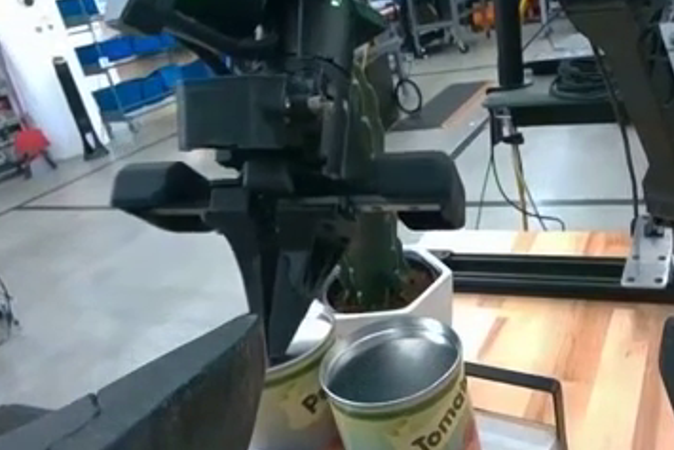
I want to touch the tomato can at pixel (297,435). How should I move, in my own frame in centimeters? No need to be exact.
left: 7; down: 14; forward: 16
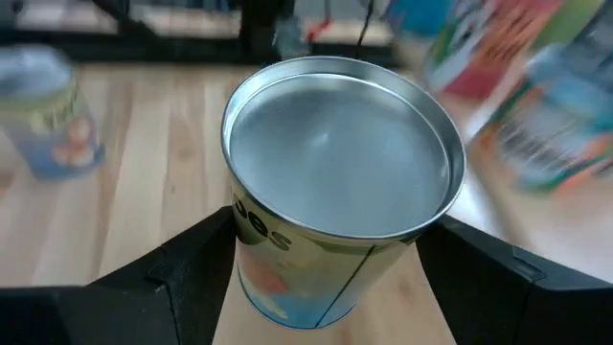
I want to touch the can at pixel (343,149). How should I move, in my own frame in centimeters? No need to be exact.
right: 0; up: 3; back: 1
